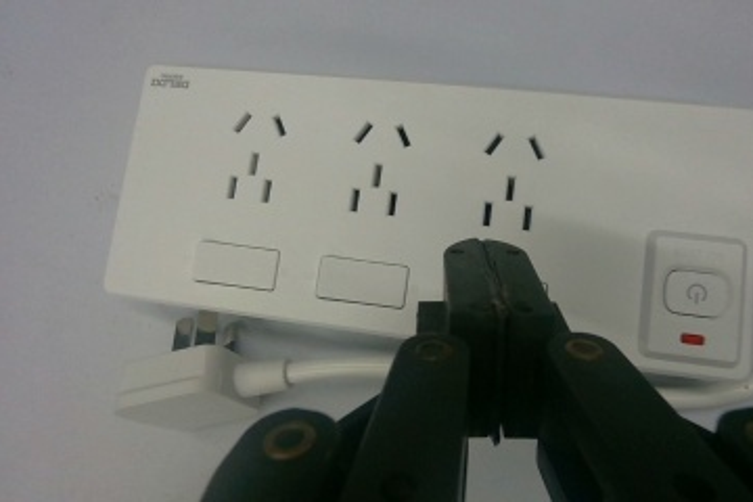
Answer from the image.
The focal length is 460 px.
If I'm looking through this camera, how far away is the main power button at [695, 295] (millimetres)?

About 134 millimetres from the camera.

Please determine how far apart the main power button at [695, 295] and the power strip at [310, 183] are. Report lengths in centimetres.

roughly 12.7 centimetres

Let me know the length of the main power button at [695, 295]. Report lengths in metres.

My estimate is 0.018 metres.

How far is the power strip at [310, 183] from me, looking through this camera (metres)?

0.154 metres or so.

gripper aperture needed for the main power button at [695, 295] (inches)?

Around 0.5 inches across.

